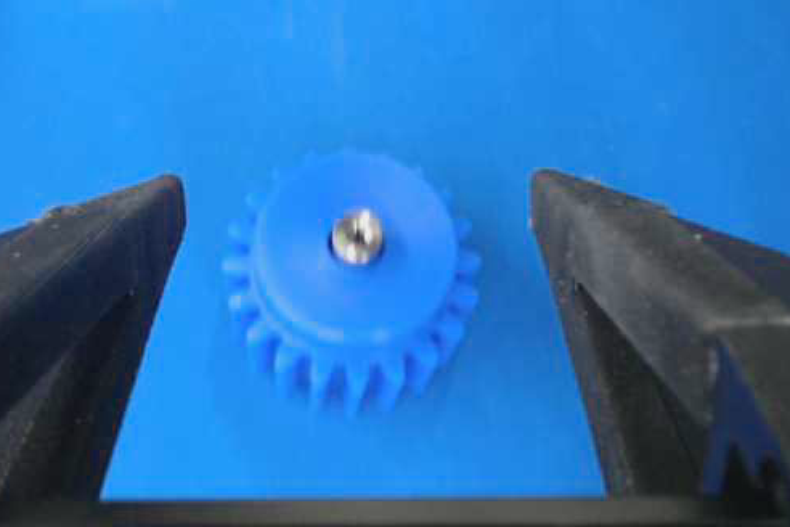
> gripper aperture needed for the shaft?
0.5 inches
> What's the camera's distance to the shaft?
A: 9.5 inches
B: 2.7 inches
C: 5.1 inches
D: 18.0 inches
A: 9.5 inches
